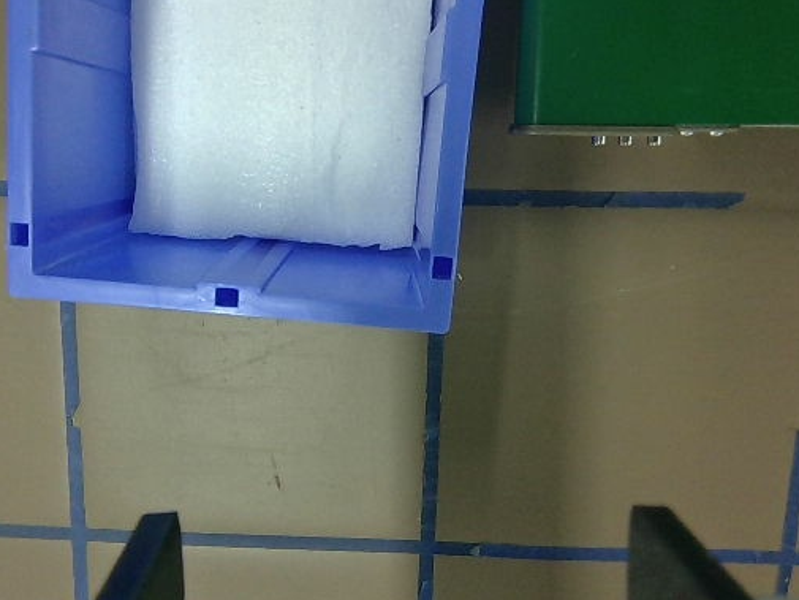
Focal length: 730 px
| end effector lateral offset to the blue bin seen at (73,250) (inches) | left: 5.8 |
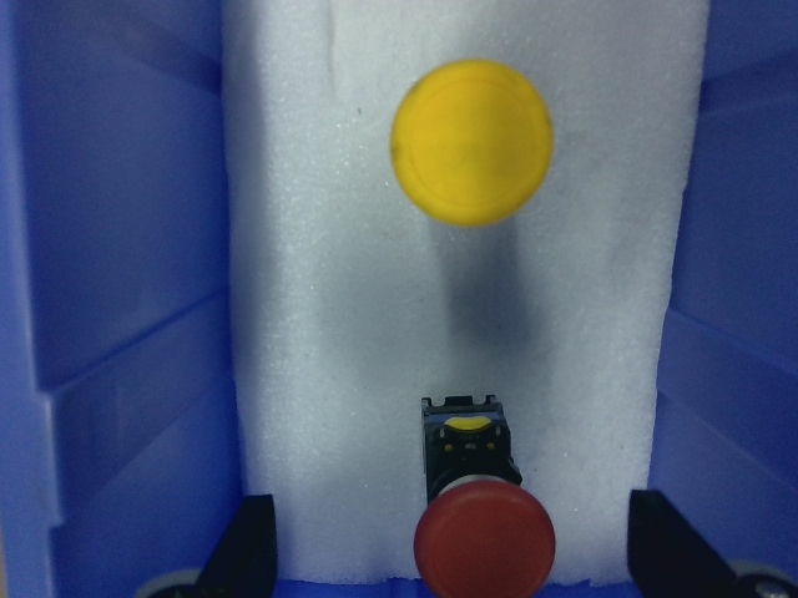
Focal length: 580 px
| end effector lateral offset to the blue bin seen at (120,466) (inches) | left: 3.3 |
